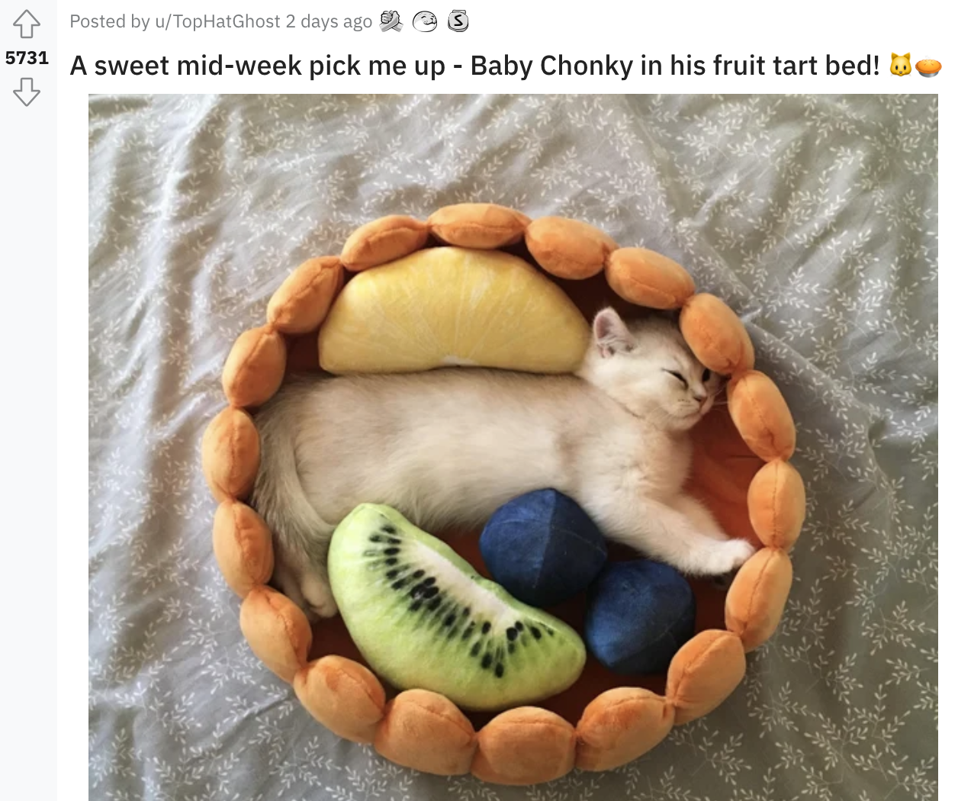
(1) Tell me the distance between the camera and the white kitten near [497, 450].
Solution: 958 mm
(2) distance from camera to the yellow lemon slice plush near [451, 316]?
Solution: 952 mm
(3) how far between the white kitten near [497, 450] and the green kiwi slice plush near [444, 617]
Solution: 138 mm
(4) From this vantage point, how far off is the fruit tart pet bed near [380, 347]?
Solution: 969 mm
(5) Work out how far the blue blueberry plush near [542, 548] is from the camera's viewpoint.
Solution: 917 mm
(6) distance camera pixel [458, 335]
Solution: 961 mm
